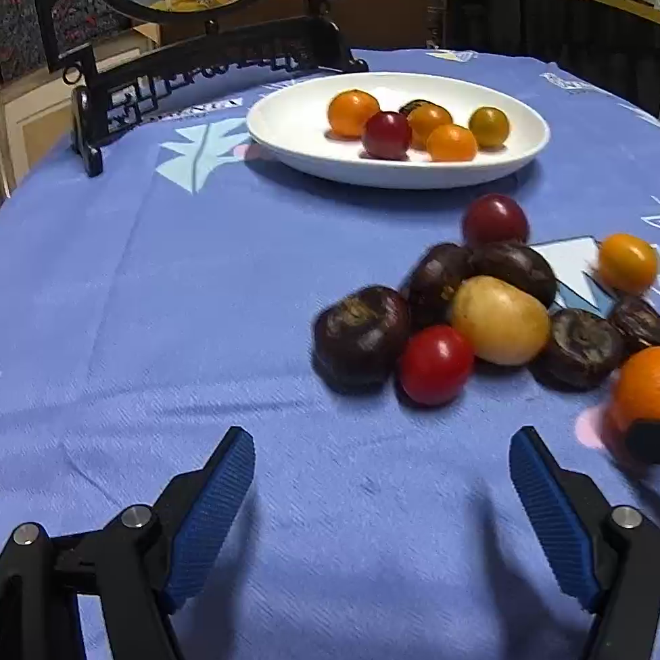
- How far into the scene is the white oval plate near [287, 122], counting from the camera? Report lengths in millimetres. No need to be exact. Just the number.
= 338
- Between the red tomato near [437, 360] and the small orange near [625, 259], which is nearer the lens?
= red tomato
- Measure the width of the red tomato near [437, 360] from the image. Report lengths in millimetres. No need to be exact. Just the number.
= 27
